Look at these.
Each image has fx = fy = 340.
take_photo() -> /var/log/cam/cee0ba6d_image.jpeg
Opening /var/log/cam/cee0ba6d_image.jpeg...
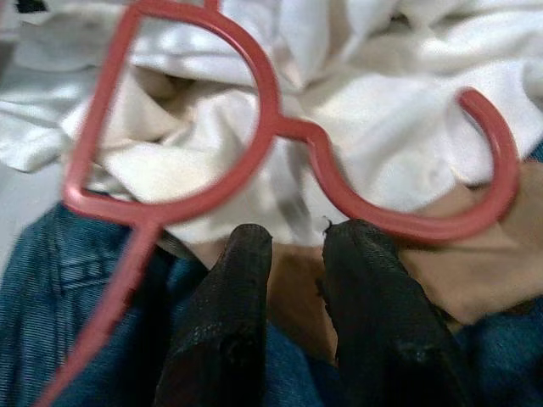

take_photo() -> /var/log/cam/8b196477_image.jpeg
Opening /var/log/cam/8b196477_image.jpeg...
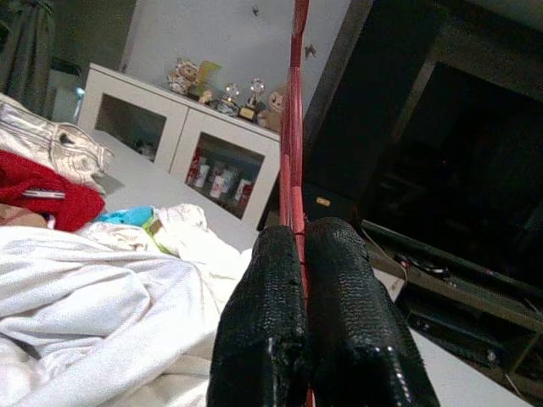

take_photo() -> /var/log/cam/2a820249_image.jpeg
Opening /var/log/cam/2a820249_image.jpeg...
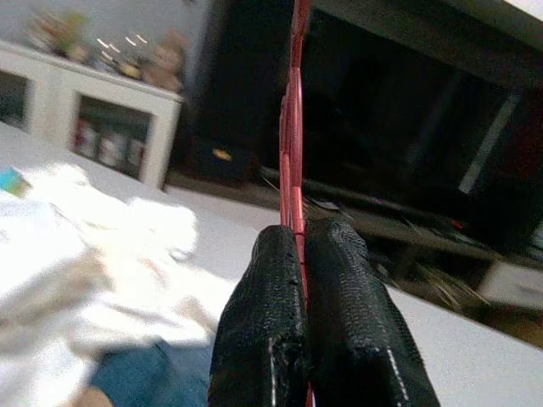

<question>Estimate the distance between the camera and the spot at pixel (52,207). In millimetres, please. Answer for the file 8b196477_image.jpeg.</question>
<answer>The depth is 445 mm.</answer>
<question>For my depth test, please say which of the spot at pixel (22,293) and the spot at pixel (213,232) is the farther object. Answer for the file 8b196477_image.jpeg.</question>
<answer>The spot at pixel (213,232) is further.</answer>
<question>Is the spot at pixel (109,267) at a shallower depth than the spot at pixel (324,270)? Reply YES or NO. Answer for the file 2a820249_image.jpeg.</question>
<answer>NO.</answer>
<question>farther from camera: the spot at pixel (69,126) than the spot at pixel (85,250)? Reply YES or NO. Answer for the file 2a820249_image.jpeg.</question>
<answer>YES.</answer>
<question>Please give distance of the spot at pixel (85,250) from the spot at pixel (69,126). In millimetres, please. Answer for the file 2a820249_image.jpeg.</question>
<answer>Just about 1013 mm.</answer>
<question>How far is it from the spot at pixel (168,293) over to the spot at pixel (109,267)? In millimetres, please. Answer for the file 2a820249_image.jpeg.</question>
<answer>Roughly 63 mm.</answer>
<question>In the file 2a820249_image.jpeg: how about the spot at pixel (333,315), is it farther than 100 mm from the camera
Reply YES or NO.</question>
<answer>NO.</answer>
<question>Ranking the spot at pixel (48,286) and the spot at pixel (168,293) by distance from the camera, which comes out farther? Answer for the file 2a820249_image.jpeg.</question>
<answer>That's the spot at pixel (168,293).</answer>
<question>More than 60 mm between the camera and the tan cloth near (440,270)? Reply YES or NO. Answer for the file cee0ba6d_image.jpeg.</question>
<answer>YES.</answer>
